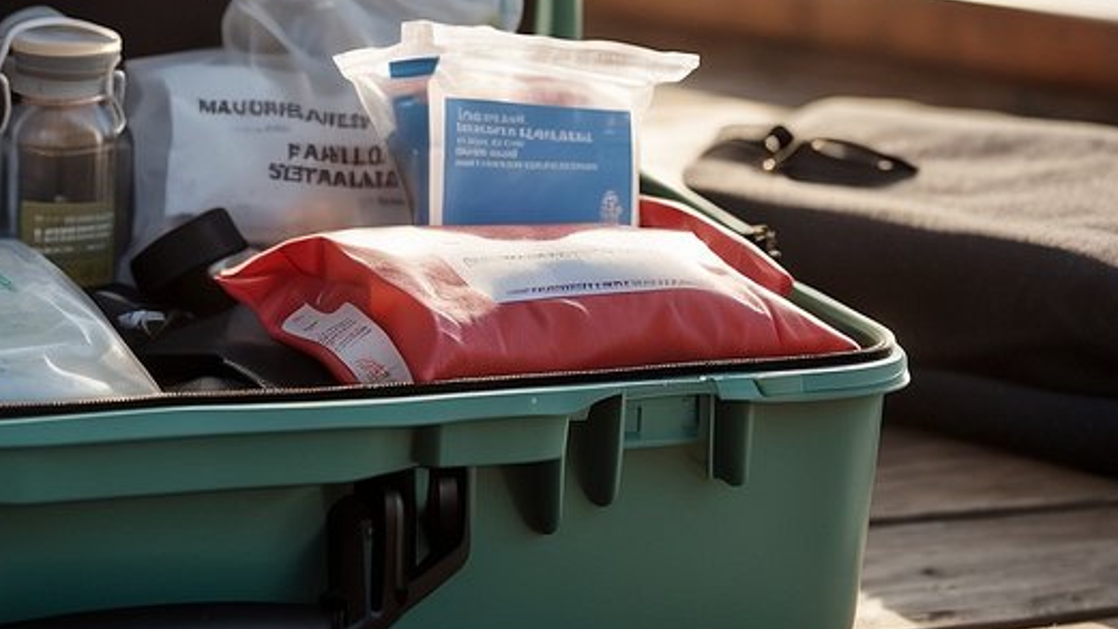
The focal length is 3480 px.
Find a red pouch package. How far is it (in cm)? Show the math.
Position in the image: (528, 301)
Opposite edges: (222, 280), (852, 342)
Apparent span = √((852 - 222)² + (342 - 280)²) = 633 px
Actual span ≈ 16.7 cm
Distance = focal length · actual span / apparent span = 3480 · 16.7 / 633 = 91.8 cm
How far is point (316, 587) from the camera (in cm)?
89.3
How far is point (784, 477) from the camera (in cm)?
90.4
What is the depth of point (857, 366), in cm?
89.8
